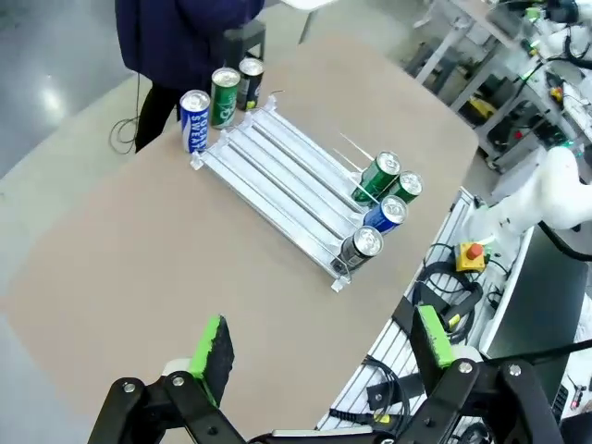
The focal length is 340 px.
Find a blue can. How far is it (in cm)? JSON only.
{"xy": [387, 215], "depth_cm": 53.9}
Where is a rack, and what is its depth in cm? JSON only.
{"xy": [297, 185], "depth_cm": 67.3}
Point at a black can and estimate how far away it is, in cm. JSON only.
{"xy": [252, 67], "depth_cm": 62.5}
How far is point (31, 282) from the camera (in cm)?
47.1
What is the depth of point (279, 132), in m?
0.713
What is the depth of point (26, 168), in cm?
137.8
